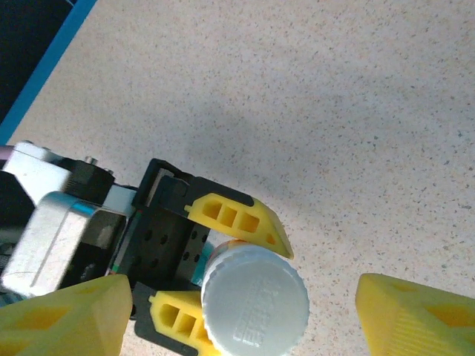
The estimated depth of the ribbed cap at 254,298 from the camera is 10.8 cm.
For the TCP to aim directly at the ribbed cap at 254,298, the required in-plane correction is 0.5 cm to the right and 1.5 cm down.
